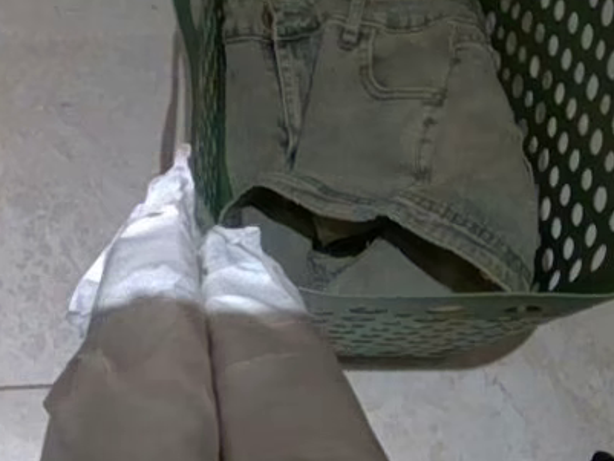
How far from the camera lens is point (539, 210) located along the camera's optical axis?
27.60 inches

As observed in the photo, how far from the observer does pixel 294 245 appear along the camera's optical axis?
2.413 ft

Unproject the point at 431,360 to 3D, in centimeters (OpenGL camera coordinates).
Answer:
(8.7, -9.6, -75.8)

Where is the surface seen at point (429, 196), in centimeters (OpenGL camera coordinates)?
(7.2, 2.1, -65.1)

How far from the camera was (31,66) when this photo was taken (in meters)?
0.795

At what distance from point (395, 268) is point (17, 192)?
0.300 meters

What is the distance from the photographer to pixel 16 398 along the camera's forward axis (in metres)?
0.707

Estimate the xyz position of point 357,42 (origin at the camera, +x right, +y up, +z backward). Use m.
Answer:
(0.033, 0.142, -0.780)

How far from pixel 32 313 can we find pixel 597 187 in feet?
1.302

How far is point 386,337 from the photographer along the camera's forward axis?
2.025 ft

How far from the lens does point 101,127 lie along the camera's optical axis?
78.6 centimetres

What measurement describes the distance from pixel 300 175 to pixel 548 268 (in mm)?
170

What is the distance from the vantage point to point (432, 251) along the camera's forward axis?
0.682 m

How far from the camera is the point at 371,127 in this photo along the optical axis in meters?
0.746

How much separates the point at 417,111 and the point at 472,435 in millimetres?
237

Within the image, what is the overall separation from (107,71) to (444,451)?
394 mm

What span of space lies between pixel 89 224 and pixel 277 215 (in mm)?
148

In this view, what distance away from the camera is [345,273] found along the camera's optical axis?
693 millimetres
